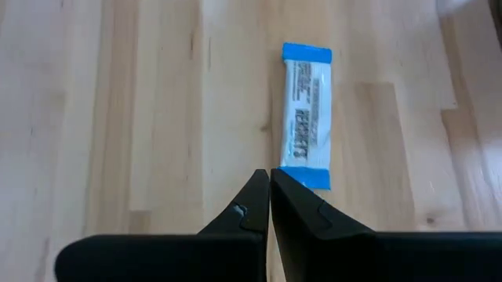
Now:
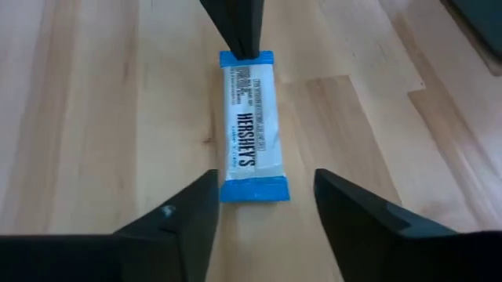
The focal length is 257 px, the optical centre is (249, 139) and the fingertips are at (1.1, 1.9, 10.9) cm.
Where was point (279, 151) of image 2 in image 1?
[328, 148]
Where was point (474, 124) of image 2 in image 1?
[486, 143]
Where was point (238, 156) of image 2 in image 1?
[293, 147]
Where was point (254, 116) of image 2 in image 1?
[310, 114]
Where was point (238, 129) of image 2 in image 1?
[296, 124]
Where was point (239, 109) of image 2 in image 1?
[298, 105]
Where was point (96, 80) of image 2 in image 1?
[163, 52]
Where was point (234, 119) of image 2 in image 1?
[293, 114]
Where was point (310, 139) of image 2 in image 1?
[352, 139]
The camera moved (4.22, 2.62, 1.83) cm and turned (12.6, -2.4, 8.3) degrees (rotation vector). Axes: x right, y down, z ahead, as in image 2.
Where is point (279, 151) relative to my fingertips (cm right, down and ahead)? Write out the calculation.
Match in image 1: (328, 148)
Lens distortion: small
Corrected for the turn = (328, 148) rotated by (-12.6, 2.4, -8.3) degrees = (347, 193)
Parallax in x = 347 − 279 = 68 px
Pixels from centre = 347 − 249 = 98 px
Depth = (focal length × move right − pixels from centre × move ahead) ÷ parallax = (257 × 4.22 − 98 × 1.83) ÷ 68 = (1084.54 − 179.34) ÷ 68 = 905.2 ÷ 68 = 13.3 cm
Right of the camera = (x − centre x) × depth ÷ focal length = (279 − 249) × 13.3 ÷ 257 = 1.6 cm
Down from the camera = (y − centre y) × depth ÷ focal length = (151 − 139) × 13.3 ÷ 257 = 0.6 cm
Offset = (right, down, depth) − fingertips = (1.6, 0.6, 13.3) − (1.1, 1.9, 10.9) = (0.5, -1.3, 2.4) cm
Between the fingers? no
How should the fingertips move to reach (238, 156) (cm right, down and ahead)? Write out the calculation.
Match in image 1: (293, 147)
Lens distortion: small
Corrected for the turn = (293, 147) rotated by (-12.6, 2.4, -8.3) degrees = (311, 197)
Parallax in x = 311 − 238 = 73 px
Pixels from centre = 311 − 249 = 62 px
Depth = (focal length × move right − pixels from centre × move ahead) ÷ parallax = (257 × 4.22 − 62 × 1.83) ÷ 73 = (1084.54 − 113.46) ÷ 73 = 971.08 ÷ 73 = 13.3 cm
Right of the camera = (x − centre x) × depth ÷ focal length = (238 − 249) × 13.3 ÷ 257 = -0.6 cm
Down from the camera = (y − centre y) × depth ÷ focal length = (156 − 139) × 13.3 ÷ 257 = 0.9 cm
Offset = (right, down, depth) − fingertips = (-0.6, 0.9, 13.3) − (1.1, 1.9, 10.9) = (-1.7, -1.0, 2.4) cm
Between the fingers? no
